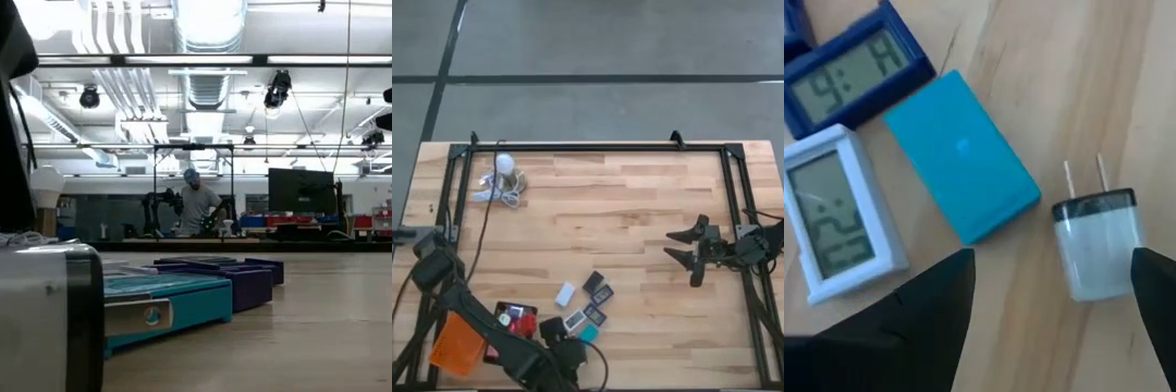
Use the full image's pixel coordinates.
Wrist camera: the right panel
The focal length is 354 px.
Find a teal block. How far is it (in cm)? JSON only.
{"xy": [965, 155], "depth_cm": 13.4}
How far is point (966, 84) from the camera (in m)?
0.154
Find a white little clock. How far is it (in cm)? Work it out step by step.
Position in the image: (837, 212)
Edge pixels: (806, 138), (861, 288)
Apparent span = sqrt((861 - 806)**2 + (288 - 138)**2) = 160 px
Real span ~ 6.2 cm
Depth = focal length * real span / apparent span = 354 * 6.2 / 160 = 13.7 cm
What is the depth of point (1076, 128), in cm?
15.0
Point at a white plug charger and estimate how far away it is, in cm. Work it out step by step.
Position in the image: (1100, 245)
Edge pixels: (1056, 236), (1138, 220)
Apparent span = sqrt((1138 - 1056)**2 + (236 - 220)**2) = 84 px
Real span ~ 2.8 cm
Depth = focal length * real span / apparent span = 354 * 2.8 / 84 = 11.8 cm
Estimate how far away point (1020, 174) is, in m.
0.133
